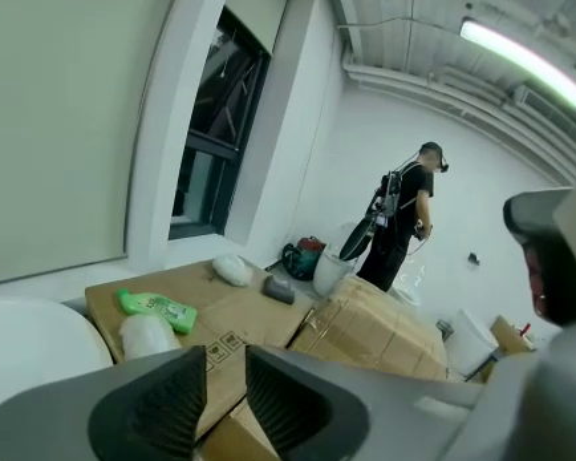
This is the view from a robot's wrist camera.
How much distance separates the camera from the person in centimeters? 143.0cm
